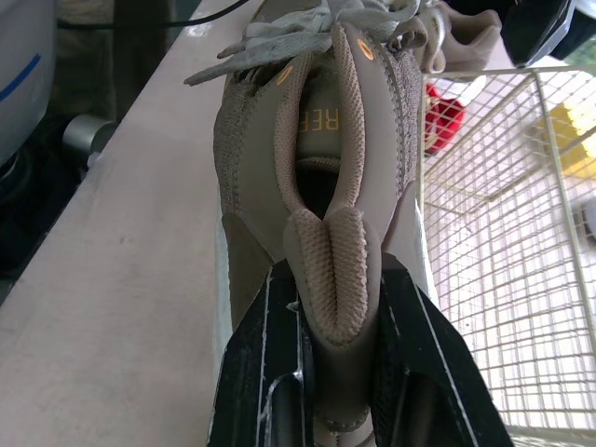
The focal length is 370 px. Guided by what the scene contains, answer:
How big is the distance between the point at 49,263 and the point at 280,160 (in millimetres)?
263

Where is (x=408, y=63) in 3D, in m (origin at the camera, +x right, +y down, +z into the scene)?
(0.036, -0.053, 0.118)

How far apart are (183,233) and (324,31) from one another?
23.4 cm

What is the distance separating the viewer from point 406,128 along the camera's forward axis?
0.106 m

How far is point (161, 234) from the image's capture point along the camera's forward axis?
31.2 centimetres

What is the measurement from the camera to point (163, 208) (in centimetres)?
32.3

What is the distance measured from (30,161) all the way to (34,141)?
0.072 ft

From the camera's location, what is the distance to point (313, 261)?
2.67 inches

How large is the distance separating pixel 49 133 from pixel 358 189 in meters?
0.365

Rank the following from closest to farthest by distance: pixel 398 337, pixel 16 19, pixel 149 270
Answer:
pixel 398 337, pixel 16 19, pixel 149 270

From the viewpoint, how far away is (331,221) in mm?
73

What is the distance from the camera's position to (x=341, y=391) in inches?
2.65

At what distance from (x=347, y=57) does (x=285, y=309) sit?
73mm

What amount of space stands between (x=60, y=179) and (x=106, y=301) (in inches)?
5.69

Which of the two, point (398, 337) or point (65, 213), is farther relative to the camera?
point (65, 213)

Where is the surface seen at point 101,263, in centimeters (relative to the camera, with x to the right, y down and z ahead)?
(-15.8, 3.0, 28.9)

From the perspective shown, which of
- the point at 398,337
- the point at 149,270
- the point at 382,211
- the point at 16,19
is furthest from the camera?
the point at 149,270

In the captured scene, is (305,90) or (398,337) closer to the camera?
(398,337)

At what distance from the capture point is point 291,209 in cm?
9.2

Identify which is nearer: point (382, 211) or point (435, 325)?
point (435, 325)

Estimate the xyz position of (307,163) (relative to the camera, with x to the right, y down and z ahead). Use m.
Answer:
(0.003, -0.018, 0.107)

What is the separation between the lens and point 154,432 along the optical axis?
25.0 centimetres

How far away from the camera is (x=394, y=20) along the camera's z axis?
11.5 centimetres
